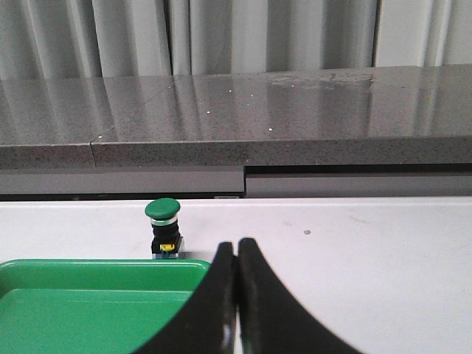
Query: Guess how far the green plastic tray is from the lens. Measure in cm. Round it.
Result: 37 centimeters or so.
